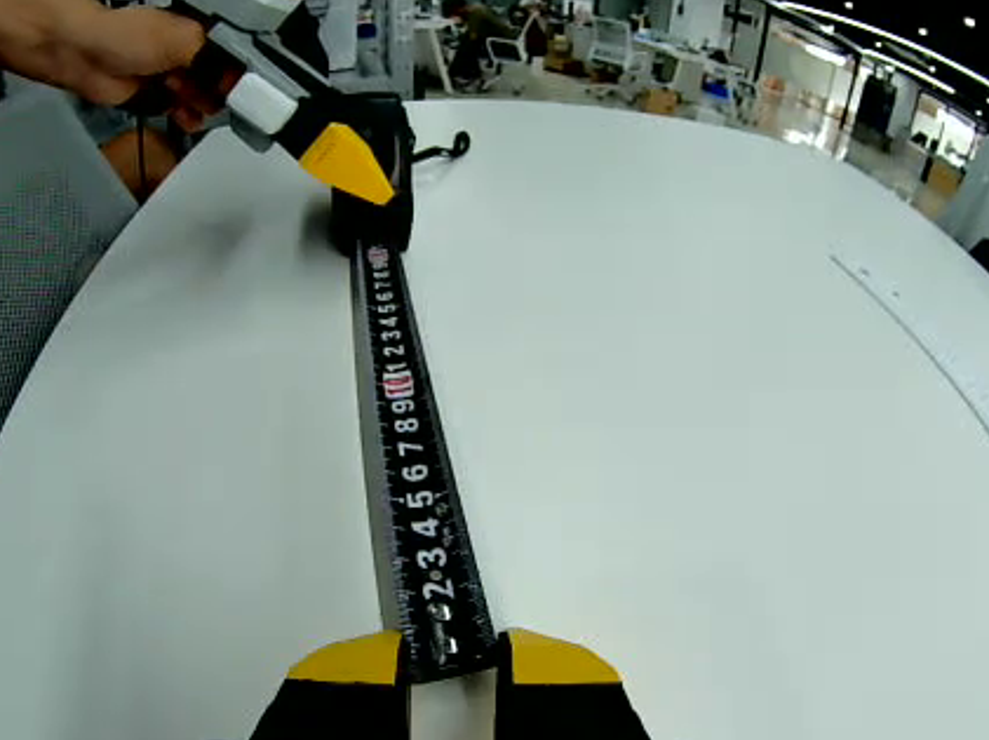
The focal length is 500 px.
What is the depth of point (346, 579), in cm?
13.9
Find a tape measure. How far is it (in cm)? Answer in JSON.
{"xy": [426, 557], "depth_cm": 13.1}
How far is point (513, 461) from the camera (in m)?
0.17
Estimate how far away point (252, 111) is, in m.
0.20
